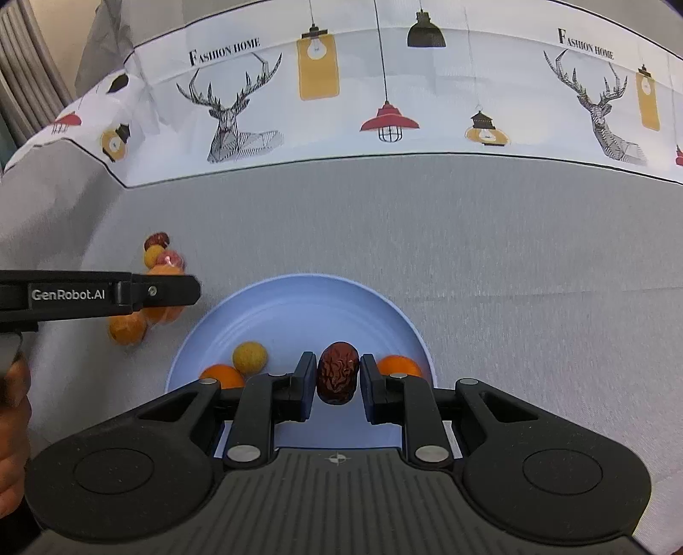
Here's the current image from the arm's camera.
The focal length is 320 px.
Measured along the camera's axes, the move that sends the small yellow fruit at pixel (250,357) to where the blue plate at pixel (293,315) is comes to 2.9cm to the right, 2.9cm up and 3.2cm forward.
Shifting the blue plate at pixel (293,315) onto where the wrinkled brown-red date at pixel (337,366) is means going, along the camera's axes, 3.6cm to the right, 0.9cm down and 13.0cm back.
